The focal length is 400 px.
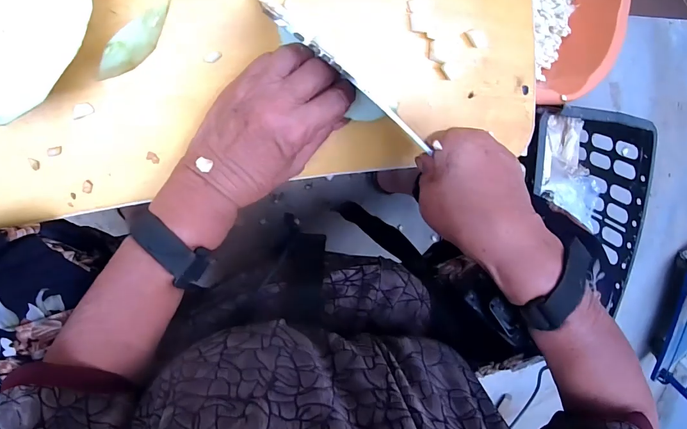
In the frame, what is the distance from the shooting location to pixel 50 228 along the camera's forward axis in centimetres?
26.0

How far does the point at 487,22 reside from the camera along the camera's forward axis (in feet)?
1.111

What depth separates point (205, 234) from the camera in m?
0.261

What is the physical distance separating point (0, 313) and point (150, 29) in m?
0.229

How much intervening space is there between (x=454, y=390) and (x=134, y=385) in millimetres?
220

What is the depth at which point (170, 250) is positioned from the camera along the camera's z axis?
25.0cm

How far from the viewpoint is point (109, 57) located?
222mm

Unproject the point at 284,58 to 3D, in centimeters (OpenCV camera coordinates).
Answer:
(-3.7, -10.7, 25.1)

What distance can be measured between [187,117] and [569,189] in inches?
27.98

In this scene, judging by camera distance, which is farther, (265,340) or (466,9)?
(466,9)

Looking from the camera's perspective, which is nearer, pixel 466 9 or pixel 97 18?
pixel 97 18

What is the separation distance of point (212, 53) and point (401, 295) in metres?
0.260

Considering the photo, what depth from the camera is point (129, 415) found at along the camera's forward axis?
0.636 feet

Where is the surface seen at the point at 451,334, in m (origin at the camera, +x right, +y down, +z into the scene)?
(0.113, 0.118, 0.376)

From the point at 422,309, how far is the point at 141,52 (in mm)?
318

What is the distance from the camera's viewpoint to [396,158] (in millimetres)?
356

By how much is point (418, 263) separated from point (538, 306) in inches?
7.77

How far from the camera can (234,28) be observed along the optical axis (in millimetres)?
272

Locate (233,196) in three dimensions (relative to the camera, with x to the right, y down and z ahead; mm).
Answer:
(-76, -13, 269)

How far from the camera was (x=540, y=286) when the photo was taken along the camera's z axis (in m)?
0.220
